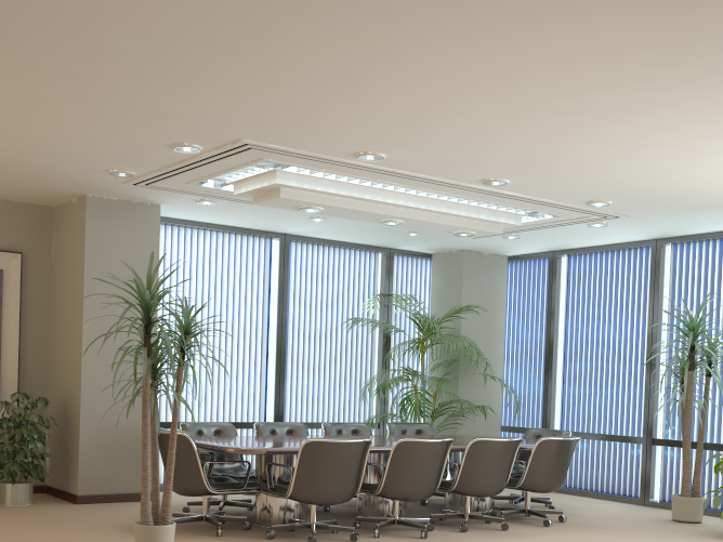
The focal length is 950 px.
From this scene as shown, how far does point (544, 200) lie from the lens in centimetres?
902

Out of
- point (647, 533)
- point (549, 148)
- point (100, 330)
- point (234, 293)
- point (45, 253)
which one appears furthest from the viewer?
point (234, 293)

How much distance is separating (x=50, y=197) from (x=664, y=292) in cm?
678

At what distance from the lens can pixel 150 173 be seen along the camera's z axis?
8.37 metres

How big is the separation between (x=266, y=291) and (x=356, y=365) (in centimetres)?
164

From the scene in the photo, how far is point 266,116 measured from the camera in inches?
256

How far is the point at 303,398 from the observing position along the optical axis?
1166 centimetres

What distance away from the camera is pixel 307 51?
206 inches

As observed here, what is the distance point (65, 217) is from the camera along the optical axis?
9840 mm

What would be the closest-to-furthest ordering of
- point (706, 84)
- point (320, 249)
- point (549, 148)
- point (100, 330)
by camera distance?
1. point (706, 84)
2. point (549, 148)
3. point (100, 330)
4. point (320, 249)

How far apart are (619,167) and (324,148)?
2305 mm

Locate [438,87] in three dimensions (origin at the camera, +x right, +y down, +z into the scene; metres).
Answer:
(0.44, -1.05, 5.79)

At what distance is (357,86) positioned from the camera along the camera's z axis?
580 cm

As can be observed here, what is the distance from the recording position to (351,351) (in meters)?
12.2

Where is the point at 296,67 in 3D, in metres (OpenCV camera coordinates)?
(-0.37, -1.12, 5.50)

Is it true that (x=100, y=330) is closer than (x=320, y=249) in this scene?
Yes

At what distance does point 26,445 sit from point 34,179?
252 centimetres

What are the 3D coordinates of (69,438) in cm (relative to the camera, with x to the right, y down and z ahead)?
(-293, 167, 935)

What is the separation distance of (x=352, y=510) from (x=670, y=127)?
4912 mm

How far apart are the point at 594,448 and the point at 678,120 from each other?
618 centimetres

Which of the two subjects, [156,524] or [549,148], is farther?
[549,148]

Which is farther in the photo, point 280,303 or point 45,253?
point 280,303

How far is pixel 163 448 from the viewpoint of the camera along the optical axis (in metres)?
7.70
